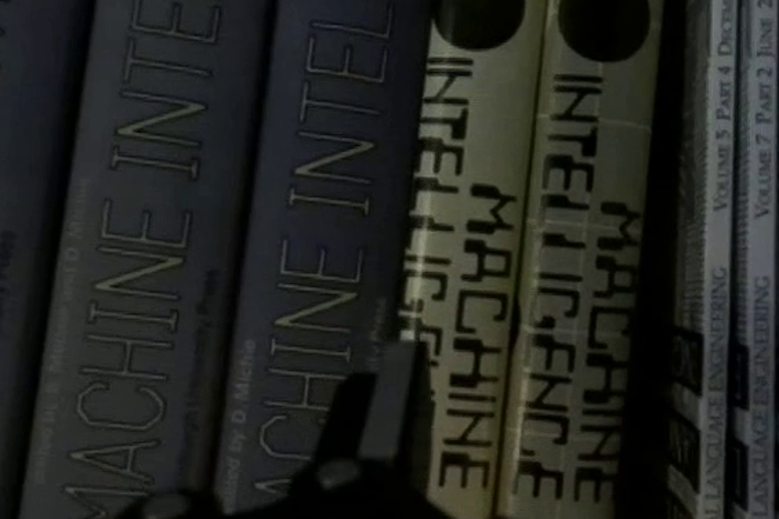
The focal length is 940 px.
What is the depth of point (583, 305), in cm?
22.7
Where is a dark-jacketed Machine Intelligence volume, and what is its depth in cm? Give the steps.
Pixel: (348, 112)
Edge pixels: (263, 127), (415, 147)
Size in pixels = √((415 − 263)² + (147 − 127)²) = 153 px
Real size ≈ 3.6 cm
Depth = focal length × real size ÷ size in pixels = 940 × 3.6 ÷ 153 = 22.1 cm
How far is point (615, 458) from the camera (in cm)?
23.0
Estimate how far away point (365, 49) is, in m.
0.224
